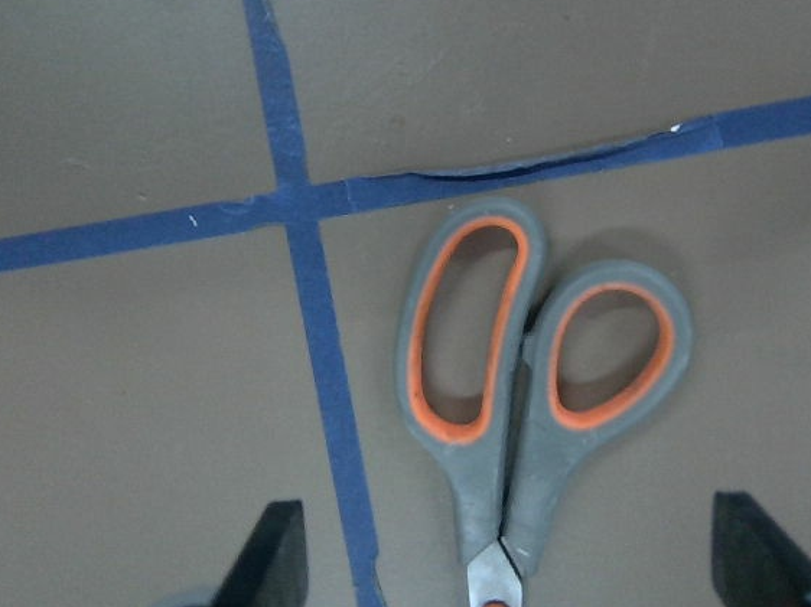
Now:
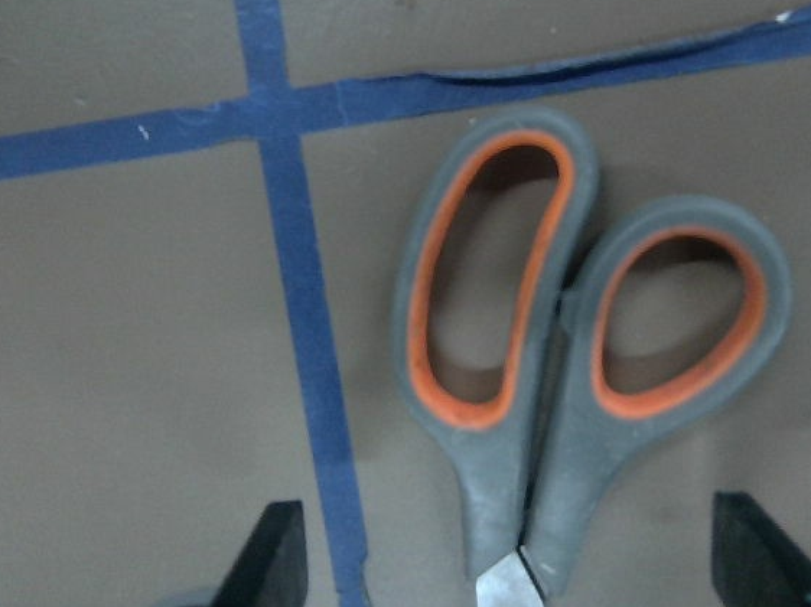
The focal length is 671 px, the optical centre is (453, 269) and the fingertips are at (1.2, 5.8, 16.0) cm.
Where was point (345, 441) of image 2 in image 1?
[358, 460]
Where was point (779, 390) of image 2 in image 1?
[691, 403]
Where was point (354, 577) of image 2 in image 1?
[368, 572]
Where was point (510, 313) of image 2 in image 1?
[485, 352]
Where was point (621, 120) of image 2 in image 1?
[561, 205]
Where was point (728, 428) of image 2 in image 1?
[654, 434]
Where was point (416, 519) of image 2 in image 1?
[417, 520]
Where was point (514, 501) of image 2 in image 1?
[494, 499]
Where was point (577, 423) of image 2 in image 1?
[540, 435]
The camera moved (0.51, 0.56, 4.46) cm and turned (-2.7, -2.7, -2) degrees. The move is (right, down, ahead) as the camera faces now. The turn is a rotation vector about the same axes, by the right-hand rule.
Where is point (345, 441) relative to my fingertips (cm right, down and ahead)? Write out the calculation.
Same point in image 1: (358, 460)
Lens distortion: small
Without the rotation = (358, 460) rotated by (2.7, 2.7, 2) degrees = (385, 422)
Disparity in x = 385 - 345 = 40 px
Pixels from centre = 385 - 453 = -68 px
Depth = (focal length * move right - pixels from centre * move ahead) / disparity = (671 * 0.51 - (-68) * 4.46) / 40 = (342.21 - (-303.28)) / 40 = 645.49 / 40 = 16.1 cm
Right of the camera = (x - centre x) * depth / focal length = (345 - 453) * 16.1 / 671 = -2.6 cm
Down from the camera = (y - centre y) * depth / focal length = (441 - 269) * 16.1 / 671 = 4.1 cm
Offset = (right, down, depth) - fingertips = (-2.6, 4.1, 16.1) - (1.2, 5.8, 16.0) = (-3.8, -1.7, 0.1) cm
Is that point where the fingertips would close? maybe
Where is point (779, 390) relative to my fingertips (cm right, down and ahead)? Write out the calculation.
Same point in image 1: (691, 403)
Lens distortion: small
Without the rotation = (691, 403) rotated by (2.7, 2.7, 2) degrees = (721, 381)
Disparity in x = 721 - 779 = -58 px
Pixels from centre = 721 - 453 = 268 px
Depth = (focal length * move right - pixels from centre * move ahead) / disparity = (671 * 0.51 - 268 * 4.46) / (-58) = (342.21 - 1195.28) / (-58) = -853.07 / (-58) = 14.7 cm
Right of the camera = (x - centre x) * depth / focal length = (779 - 453) * 14.7 / 671 = 7.1 cm
Down from the camera = (y - centre y) * depth / focal length = (390 - 269) * 14.7 / 671 = 2.7 cm
Offset = (right, down, depth) - fingertips = (7.1, 2.7, 14.7) - (1.2, 5.8, 16.0) = (5.9, -3.1, -1.3) cm
Is that point where the fingertips would close? no
